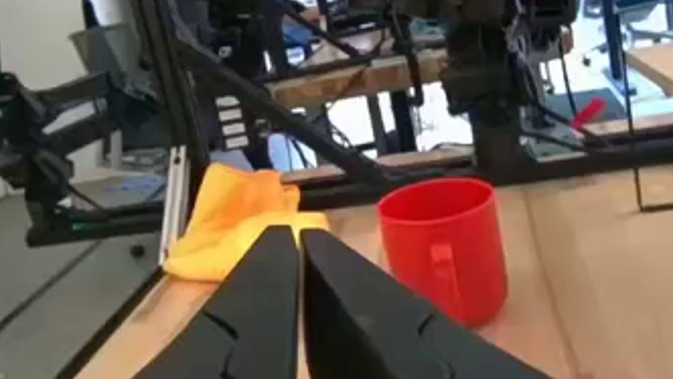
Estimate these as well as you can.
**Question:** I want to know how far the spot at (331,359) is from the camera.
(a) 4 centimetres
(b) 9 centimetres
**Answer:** (b) 9 centimetres

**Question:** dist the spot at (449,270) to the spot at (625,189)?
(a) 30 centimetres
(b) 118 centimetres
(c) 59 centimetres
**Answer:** (a) 30 centimetres

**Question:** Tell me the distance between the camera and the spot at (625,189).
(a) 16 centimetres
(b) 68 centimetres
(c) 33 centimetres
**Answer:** (b) 68 centimetres

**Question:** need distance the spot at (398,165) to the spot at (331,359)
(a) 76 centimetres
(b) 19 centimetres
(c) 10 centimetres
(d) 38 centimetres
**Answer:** (a) 76 centimetres

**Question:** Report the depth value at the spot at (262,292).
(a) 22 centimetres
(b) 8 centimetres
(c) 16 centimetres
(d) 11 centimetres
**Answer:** (b) 8 centimetres

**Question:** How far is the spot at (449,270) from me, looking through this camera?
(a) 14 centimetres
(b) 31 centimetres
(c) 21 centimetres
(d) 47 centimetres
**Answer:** (d) 47 centimetres

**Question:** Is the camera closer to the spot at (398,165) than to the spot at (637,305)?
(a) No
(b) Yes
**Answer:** (a) No

